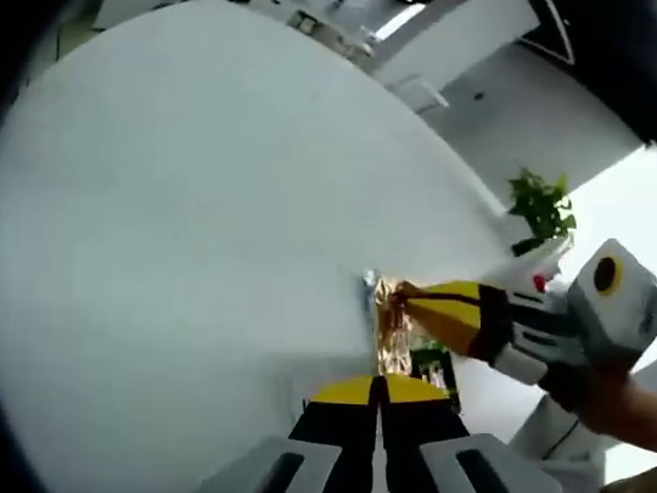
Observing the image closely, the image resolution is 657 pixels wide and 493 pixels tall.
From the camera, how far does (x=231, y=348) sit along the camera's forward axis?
13.9cm

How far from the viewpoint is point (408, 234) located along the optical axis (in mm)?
343

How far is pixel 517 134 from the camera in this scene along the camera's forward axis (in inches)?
78.63

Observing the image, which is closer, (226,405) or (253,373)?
(226,405)

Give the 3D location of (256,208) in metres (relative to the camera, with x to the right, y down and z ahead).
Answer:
(-0.061, -0.032, 0.208)

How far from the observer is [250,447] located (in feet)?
0.357

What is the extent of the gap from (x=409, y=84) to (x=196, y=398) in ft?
3.929

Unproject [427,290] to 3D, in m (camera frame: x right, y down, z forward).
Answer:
(0.063, 0.028, 0.154)

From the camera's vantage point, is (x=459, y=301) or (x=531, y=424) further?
(x=531, y=424)

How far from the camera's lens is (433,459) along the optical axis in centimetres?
4.3

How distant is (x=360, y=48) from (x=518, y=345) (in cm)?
248.9

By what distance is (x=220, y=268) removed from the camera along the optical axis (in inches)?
6.42

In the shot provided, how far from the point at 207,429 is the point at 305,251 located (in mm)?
155

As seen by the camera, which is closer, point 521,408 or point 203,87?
point 203,87

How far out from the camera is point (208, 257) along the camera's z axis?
0.528ft

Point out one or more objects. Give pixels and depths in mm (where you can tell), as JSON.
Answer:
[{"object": "counter", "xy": [174, 209], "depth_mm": 161}, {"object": "packet", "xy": [389, 331]}]

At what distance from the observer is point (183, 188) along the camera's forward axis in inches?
6.81

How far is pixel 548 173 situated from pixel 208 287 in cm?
279.6
